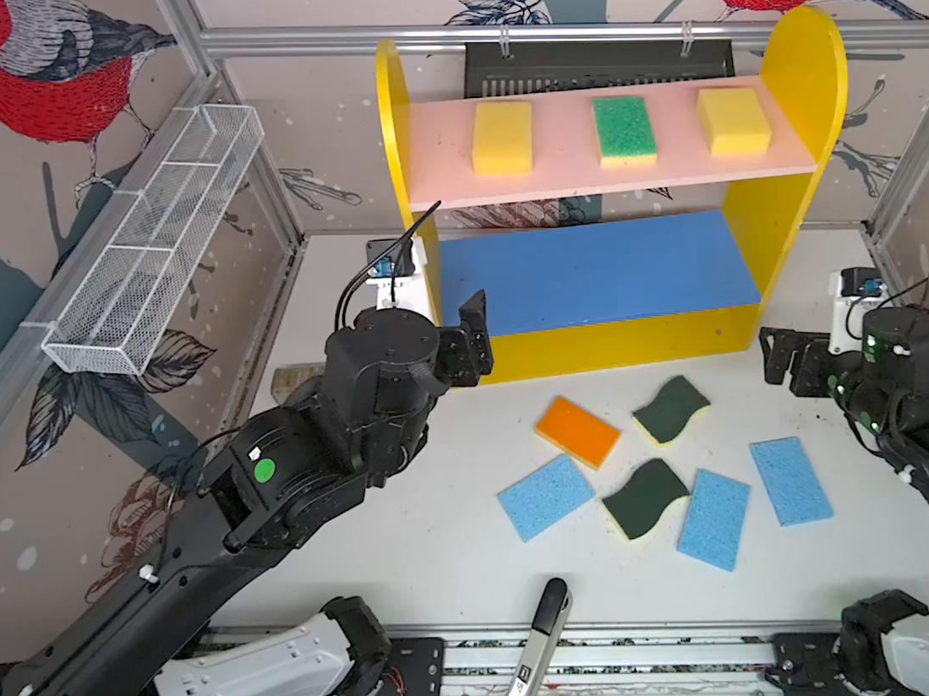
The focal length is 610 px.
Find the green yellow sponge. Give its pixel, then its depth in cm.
(624, 126), 75.6 cm
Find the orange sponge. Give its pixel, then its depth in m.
(576, 434), 0.948 m
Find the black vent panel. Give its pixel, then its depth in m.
(489, 68), 0.948 m
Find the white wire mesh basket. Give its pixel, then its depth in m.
(127, 288), 0.741 m
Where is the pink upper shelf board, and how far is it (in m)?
(565, 165), 0.739 m
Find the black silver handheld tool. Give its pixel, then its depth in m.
(555, 604), 0.747 m
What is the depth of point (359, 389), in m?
0.396
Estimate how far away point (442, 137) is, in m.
0.776
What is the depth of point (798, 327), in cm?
107.6
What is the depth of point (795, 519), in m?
0.854
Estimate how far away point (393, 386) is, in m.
0.409
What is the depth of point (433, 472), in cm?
91.0
